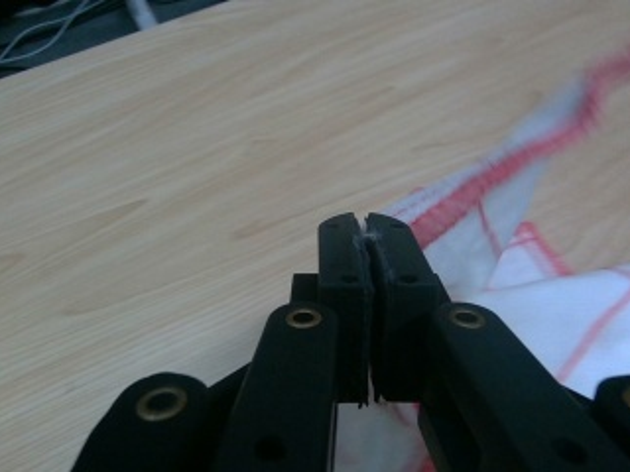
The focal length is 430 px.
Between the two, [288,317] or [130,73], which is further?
[130,73]

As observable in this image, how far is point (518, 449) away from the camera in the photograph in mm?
47

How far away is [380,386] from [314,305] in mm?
22

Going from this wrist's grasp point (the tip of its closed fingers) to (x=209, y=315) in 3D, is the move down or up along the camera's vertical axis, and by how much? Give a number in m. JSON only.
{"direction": "down", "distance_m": 0.031}

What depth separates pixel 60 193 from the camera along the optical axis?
263mm

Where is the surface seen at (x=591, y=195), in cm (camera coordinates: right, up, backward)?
(14.7, 2.1, -22.3)

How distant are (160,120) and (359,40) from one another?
6.38 inches

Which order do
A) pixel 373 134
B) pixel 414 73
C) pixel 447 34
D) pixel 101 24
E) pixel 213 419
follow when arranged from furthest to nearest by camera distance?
pixel 101 24 > pixel 447 34 > pixel 414 73 > pixel 373 134 > pixel 213 419

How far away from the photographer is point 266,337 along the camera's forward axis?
2.68 inches

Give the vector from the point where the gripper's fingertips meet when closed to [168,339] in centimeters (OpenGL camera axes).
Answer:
(-8.0, -4.1, -8.6)

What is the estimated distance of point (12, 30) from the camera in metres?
1.68

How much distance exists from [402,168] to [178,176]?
5.32 inches

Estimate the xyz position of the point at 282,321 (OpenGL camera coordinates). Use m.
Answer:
(-0.005, -0.015, -0.073)

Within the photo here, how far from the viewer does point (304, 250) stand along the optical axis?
22.1cm

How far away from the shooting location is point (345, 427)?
169mm

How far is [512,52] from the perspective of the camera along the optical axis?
303 millimetres

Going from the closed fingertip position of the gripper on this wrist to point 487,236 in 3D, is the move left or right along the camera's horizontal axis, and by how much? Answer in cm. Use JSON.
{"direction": "right", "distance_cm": 7.6}

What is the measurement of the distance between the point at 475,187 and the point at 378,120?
3.06 inches

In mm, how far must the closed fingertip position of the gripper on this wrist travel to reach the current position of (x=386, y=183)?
137

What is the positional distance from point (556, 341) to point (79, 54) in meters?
0.40

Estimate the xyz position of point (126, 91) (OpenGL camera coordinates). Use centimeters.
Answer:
(-14.0, 10.8, -32.0)

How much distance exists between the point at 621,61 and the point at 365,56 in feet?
0.57

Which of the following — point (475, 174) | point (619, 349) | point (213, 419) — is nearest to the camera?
point (213, 419)

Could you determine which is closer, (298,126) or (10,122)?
(298,126)

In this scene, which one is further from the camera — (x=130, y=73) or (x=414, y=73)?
(x=130, y=73)

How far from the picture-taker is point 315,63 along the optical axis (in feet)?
1.04

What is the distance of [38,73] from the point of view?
1.139ft
